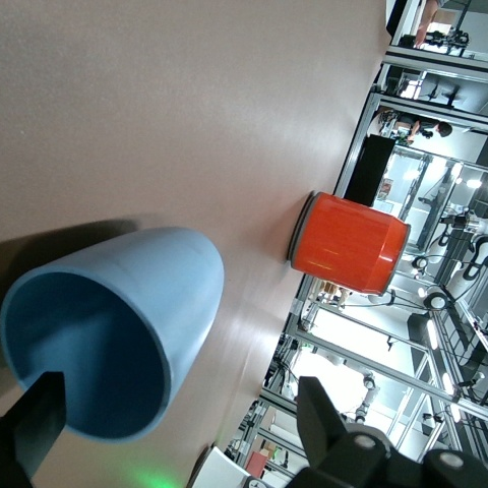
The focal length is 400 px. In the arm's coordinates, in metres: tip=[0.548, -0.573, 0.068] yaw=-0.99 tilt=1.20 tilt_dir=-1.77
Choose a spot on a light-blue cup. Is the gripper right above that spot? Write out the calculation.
Light-blue cup: at (116, 315)
Where the gripper would land: (151, 381)
Gap right in the image ≈ 0.024 m (as if seen from straight overhead; perspective puts the point's pixel left of the landing spot)
Gap up in the image ≈ -0.007 m (as if seen from straight overhead; perspective puts the point's pixel above the landing spot)
Image right, in the arm's axes = (cos(yaw), sin(yaw)) = (cos(-0.99), sin(-0.99)) = (0.549, -0.836)
Image up, in the arm's axes = (-sin(yaw), cos(yaw)) = (0.836, 0.549)
Move = gap right · image right + gap up · image up = 0.024 · (0.549, -0.836) + (-0.007) · (0.836, 0.549) = (0.007, -0.024) m
Target = tip + move = (0.548, -0.573) + (0.007, -0.024) = (0.555, -0.597) m
Distance to move = √(0.007² + (-0.024)²) = 0.025 m
Lined up (within 0.02 m)? 0.025 ≥ 0.02, so no
